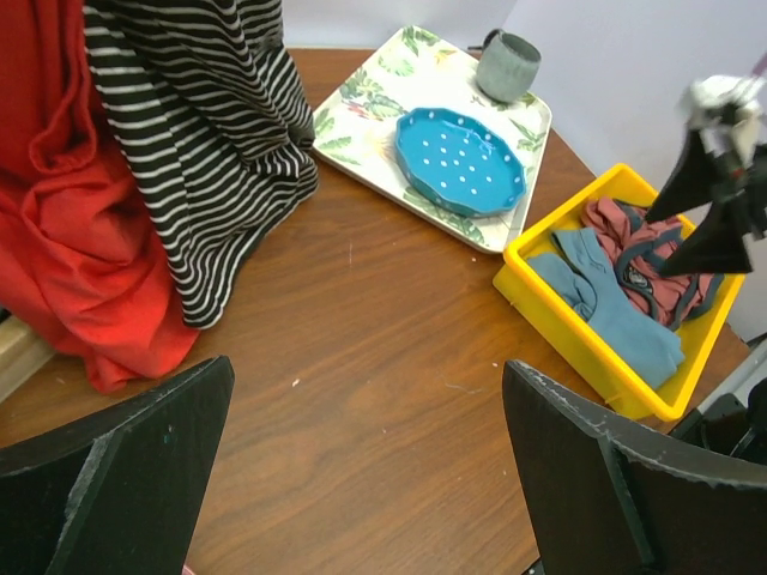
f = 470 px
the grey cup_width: 0.09 m
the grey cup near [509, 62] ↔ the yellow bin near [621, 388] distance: 0.54 m
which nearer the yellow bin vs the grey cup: the yellow bin
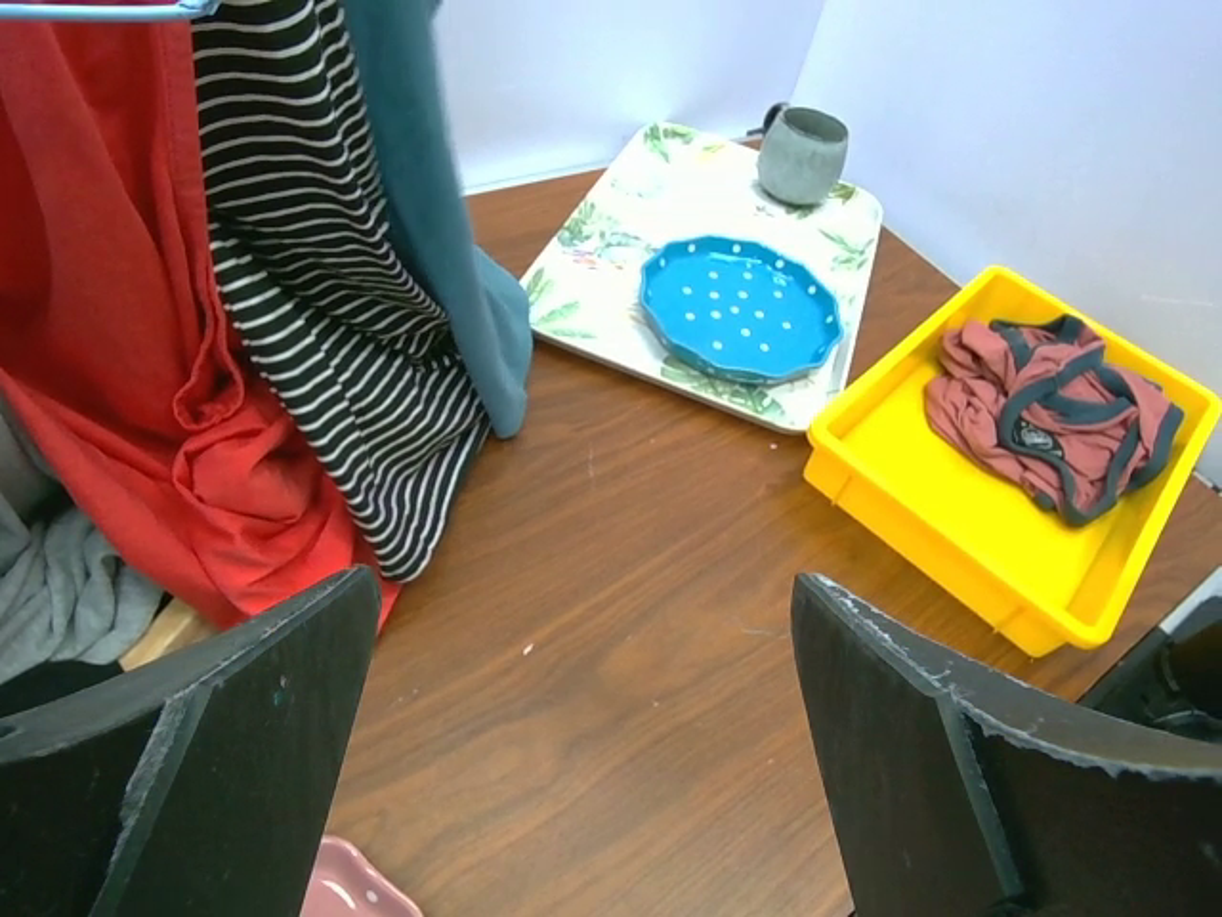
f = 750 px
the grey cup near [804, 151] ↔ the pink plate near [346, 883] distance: 0.78 m
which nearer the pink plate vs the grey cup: the pink plate
